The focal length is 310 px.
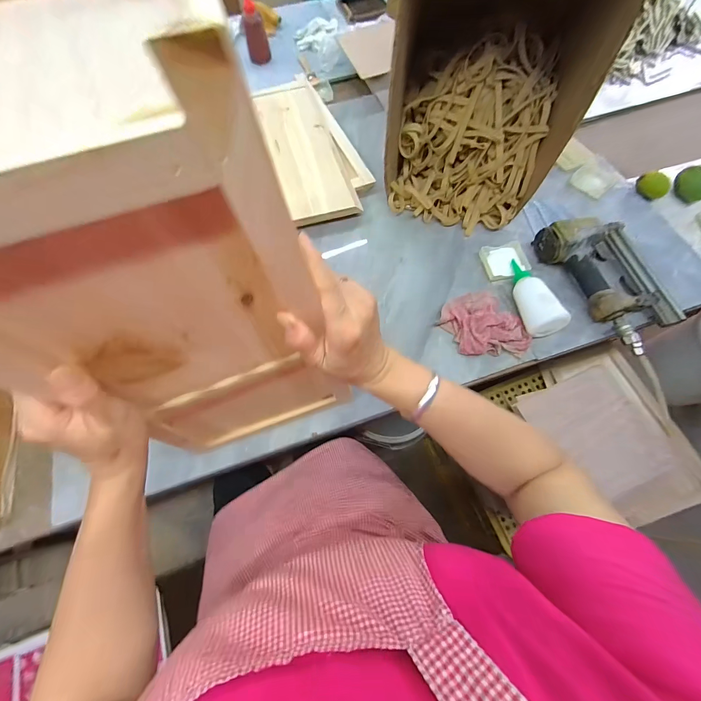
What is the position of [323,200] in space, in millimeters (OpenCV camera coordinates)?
(-56, -312, 650)

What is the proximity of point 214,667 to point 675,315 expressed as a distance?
739mm

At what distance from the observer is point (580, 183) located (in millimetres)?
675

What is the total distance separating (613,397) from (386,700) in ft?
1.78

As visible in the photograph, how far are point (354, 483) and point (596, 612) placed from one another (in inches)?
15.82

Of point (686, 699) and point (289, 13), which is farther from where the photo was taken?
point (289, 13)

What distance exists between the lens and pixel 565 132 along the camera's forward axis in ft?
1.54

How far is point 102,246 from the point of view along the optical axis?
0.15 m

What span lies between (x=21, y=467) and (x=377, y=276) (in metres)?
0.67

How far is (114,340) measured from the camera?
0.23m

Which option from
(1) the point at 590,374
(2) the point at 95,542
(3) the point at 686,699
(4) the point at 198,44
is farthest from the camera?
(1) the point at 590,374

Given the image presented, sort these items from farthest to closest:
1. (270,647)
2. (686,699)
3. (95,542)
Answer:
1. (95,542)
2. (270,647)
3. (686,699)

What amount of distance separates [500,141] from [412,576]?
0.65 metres

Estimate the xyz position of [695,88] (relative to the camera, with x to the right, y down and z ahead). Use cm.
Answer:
(86.9, -65.9, 78.6)

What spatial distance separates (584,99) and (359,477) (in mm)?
657

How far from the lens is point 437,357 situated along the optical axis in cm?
53.0

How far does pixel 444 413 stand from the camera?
339 millimetres

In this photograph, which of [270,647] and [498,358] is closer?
[270,647]

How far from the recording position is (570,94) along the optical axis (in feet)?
1.53

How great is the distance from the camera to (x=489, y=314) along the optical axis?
0.53 metres

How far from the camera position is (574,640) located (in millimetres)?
166

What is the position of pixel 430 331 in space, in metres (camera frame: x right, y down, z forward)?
(0.143, -0.034, 0.558)

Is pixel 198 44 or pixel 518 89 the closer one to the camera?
pixel 198 44
